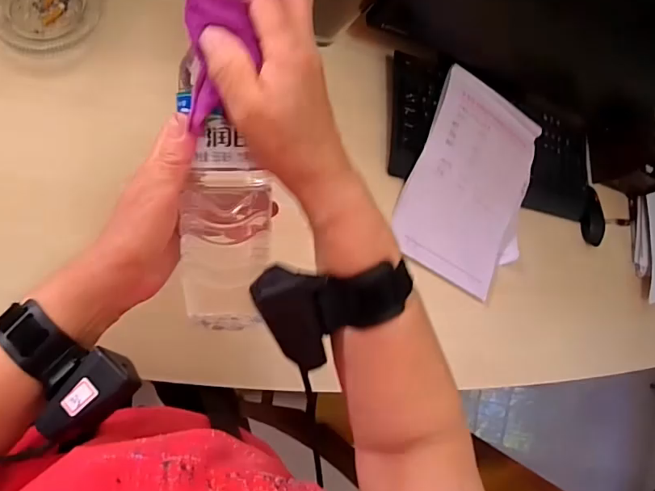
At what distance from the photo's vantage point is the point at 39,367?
0.832 ft

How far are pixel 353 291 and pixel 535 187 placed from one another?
53.5 centimetres

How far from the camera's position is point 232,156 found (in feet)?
0.949

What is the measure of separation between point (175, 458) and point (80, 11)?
0.472 metres

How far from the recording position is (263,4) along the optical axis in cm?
25.6

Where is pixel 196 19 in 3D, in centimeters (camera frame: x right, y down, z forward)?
(-7.2, -13.3, 26.3)

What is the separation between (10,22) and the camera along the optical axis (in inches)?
16.44

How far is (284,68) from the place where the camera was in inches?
10.08

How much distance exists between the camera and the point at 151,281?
0.978ft

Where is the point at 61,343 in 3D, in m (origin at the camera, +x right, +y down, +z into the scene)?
(-0.154, 0.062, 0.262)

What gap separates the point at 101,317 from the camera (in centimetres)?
28.0

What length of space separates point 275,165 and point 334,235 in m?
0.053

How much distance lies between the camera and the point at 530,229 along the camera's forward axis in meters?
0.725

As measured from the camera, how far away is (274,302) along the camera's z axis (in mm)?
299

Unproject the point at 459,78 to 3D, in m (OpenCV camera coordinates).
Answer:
(0.189, -0.213, 0.632)

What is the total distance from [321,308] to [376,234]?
55mm
